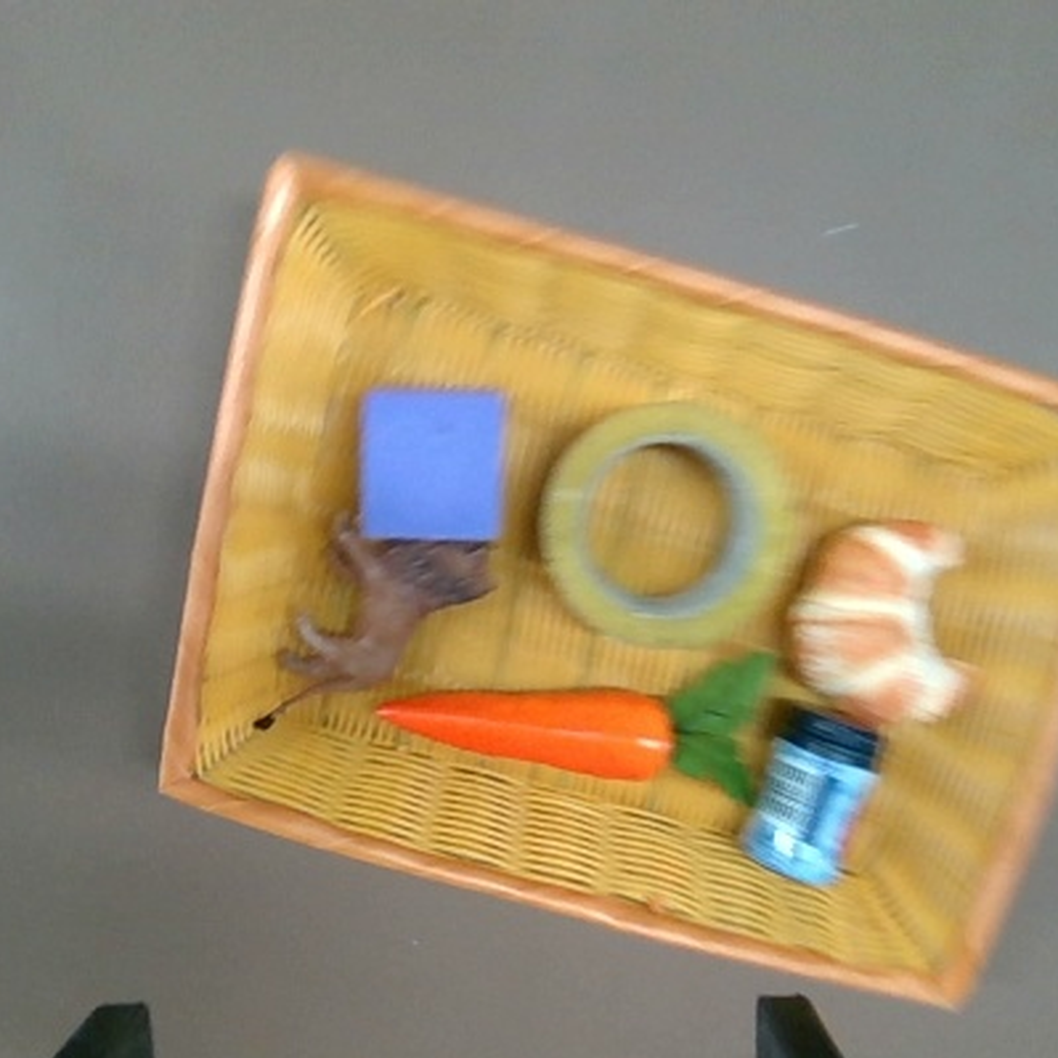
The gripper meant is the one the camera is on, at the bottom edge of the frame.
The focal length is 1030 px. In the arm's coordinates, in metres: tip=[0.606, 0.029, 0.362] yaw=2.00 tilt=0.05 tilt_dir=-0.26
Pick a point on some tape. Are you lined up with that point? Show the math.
Tape: at (698, 616)
Where the gripper would land: (520, 651)
Offset right in the image: about 0.086 m
Offset up in the image: about 0.018 m
Image right, in the arm's axes = (cos(yaw), sin(yaw)) = (cos(2.00), sin(2.00)) = (-0.416, 0.909)
Image up, in the arm's axes = (-sin(yaw), cos(yaw)) = (-0.909, -0.416)
Move = offset right * image right + offset up * image up = 0.086 * (-0.416, 0.909) + 0.018 * (-0.909, -0.416) = (-0.052, 0.071) m
Target = tip + move = (0.606, 0.029) + (-0.052, 0.071) = (0.554, 0.100) m
Length of the move = sqrt((-0.052)^2 + 0.071^2) = 0.088 m
Lined up (within 0.02 m)? 0.088 >= 0.02, so no
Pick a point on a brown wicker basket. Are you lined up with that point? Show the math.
Brown wicker basket: at (380, 279)
Where the gripper would land: (520, 651)
Offset right in the image: about -0.062 m
Offset up in the image: about 0.177 m
Image right, in the arm's axes = (cos(yaw), sin(yaw)) = (cos(2.00), sin(2.00)) = (-0.416, 0.909)
Image up, in the arm's axes = (-sin(yaw), cos(yaw)) = (-0.909, -0.416)
Move = offset right * image right + offset up * image up = -0.062 * (-0.416, 0.909) + 0.177 * (-0.909, -0.416) = (-0.135, -0.130) m
Target = tip + move = (0.606, 0.029) + (-0.135, -0.130) = (0.471, -0.101) m
Length of the move = sqrt((-0.135)^2 + (-0.130)^2) = 0.187 m
Lined up (within 0.02 m)? 0.187 >= 0.02, so no
